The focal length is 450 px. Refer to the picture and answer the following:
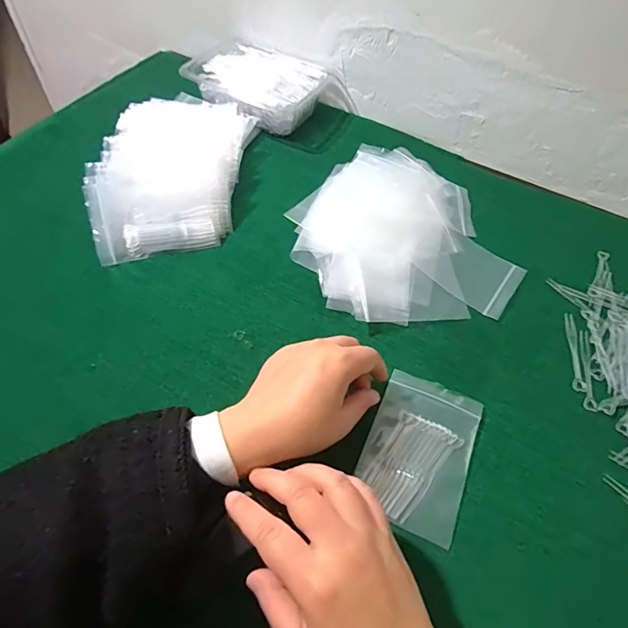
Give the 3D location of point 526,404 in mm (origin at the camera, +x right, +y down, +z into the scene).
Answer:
(186, 79, 392)

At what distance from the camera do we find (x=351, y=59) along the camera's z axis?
582 mm

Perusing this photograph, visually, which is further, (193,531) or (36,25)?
(36,25)

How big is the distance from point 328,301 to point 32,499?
279 millimetres

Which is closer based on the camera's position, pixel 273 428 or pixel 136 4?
pixel 273 428

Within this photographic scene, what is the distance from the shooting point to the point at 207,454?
280mm

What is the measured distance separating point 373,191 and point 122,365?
317 millimetres

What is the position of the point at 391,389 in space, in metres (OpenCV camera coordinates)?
(0.067, 0.065, 0.386)

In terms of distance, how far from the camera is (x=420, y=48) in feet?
1.739

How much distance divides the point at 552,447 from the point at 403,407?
0.125 metres

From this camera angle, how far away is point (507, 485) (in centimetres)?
35.1

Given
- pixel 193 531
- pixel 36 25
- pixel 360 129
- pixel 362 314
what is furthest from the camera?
pixel 36 25

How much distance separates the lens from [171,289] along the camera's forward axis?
444 millimetres

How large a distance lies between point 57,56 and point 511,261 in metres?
0.956

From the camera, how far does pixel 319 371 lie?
1.016 ft

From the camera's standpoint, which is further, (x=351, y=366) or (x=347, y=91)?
(x=347, y=91)

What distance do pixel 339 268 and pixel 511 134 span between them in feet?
0.967

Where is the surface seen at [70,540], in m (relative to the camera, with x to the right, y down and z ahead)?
(-0.134, 0.124, 0.245)

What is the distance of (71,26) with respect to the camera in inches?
34.31

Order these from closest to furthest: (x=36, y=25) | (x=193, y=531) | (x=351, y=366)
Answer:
(x=193, y=531) → (x=351, y=366) → (x=36, y=25)

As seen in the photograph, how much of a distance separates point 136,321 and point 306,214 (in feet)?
0.686

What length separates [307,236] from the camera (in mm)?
473

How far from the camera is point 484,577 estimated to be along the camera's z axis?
31.2cm
